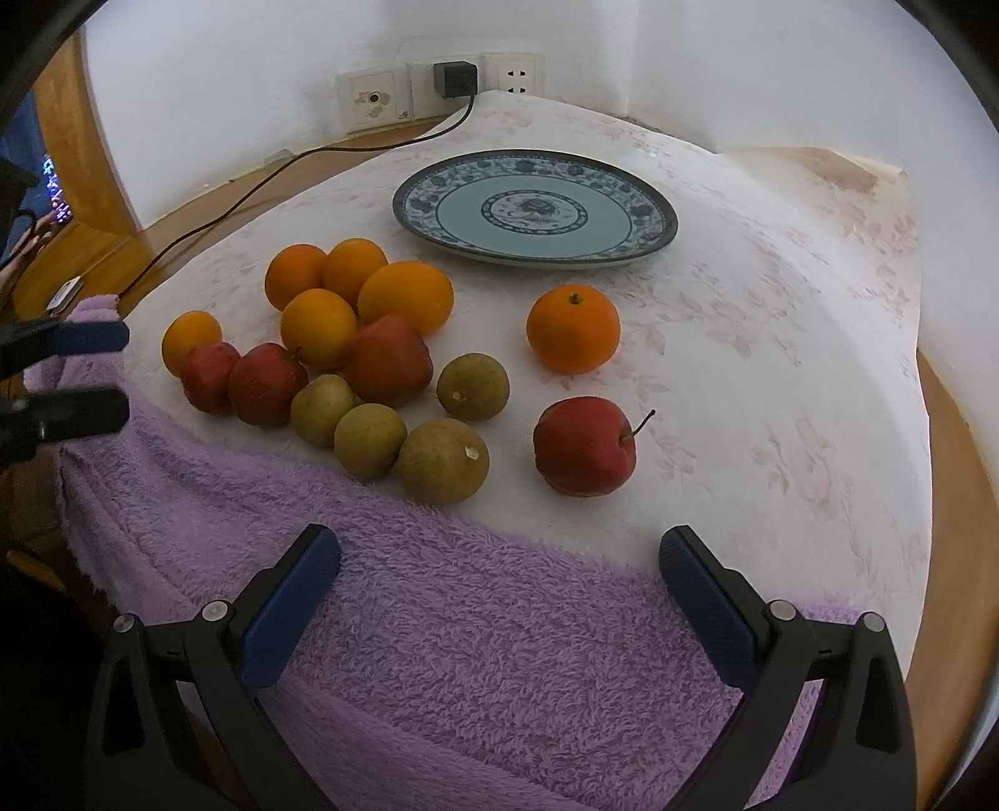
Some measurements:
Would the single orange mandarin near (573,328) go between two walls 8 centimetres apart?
Yes.

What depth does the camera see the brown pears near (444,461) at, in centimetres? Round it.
Around 11 centimetres.

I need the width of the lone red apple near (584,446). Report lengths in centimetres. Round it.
My estimate is 3 centimetres.

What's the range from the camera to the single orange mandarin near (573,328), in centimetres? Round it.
The camera is 13 centimetres from the single orange mandarin near (573,328).

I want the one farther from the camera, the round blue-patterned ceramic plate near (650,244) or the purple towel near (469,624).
I think the round blue-patterned ceramic plate.

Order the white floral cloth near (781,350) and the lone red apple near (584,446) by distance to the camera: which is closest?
The lone red apple is in front.

